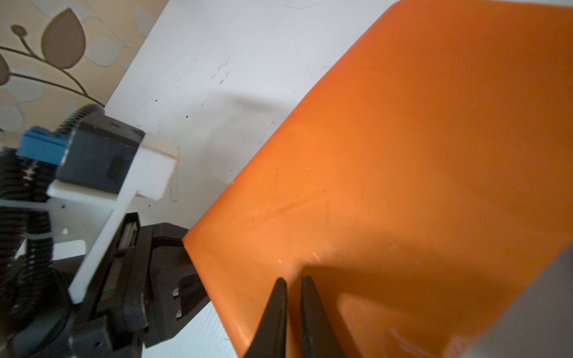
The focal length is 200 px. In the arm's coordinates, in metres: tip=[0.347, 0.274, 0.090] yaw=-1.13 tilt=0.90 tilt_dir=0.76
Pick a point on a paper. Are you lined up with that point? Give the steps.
Paper: pixel (403, 155)
Where the gripper would land if lowered vertically: (295, 287)
Error right in the picture ≈ 0.057 m
Error up in the picture ≈ 0.056 m
Picture right, in the arm's axes = (cos(yaw), sin(yaw)) = (cos(-1.13), sin(-1.13)) = (0.427, -0.904)
Picture up, in the arm's axes = (-sin(yaw), cos(yaw)) = (0.904, 0.427)
Move = error right × picture right + error up × picture up = 0.057 × (0.427, -0.904) + 0.056 × (0.904, 0.427) = (0.075, -0.028) m
Target = tip + move = (0.347, 0.274) + (0.075, -0.028) = (0.422, 0.246) m
Distance to move = √(0.075² + (-0.028)²) = 0.080 m
Lined up (within 0.02 m)? 0.080 ≥ 0.02, so no
